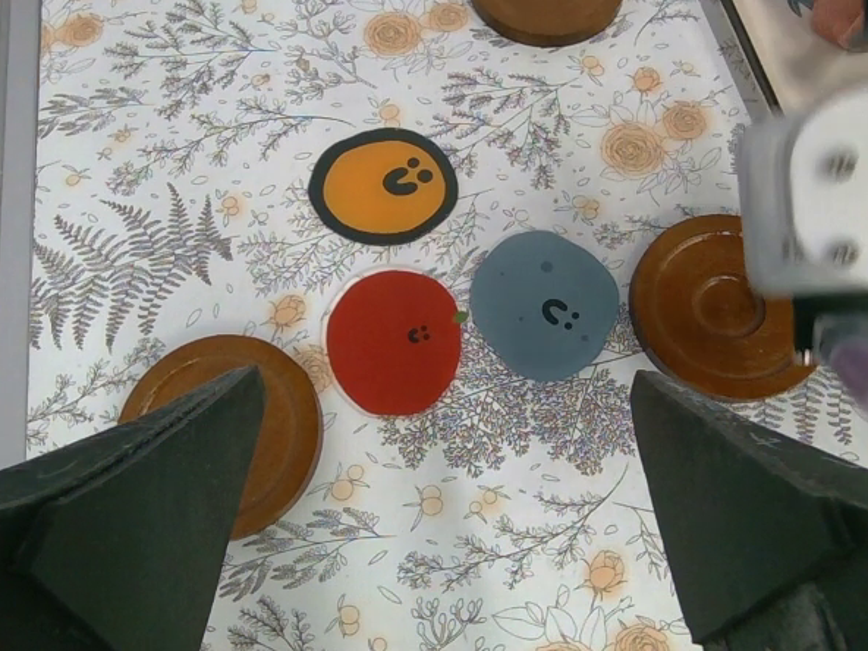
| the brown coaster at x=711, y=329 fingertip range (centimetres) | 24.8 |
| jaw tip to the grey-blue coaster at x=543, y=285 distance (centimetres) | 22.5 |
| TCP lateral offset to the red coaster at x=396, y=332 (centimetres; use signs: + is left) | +3.0 |
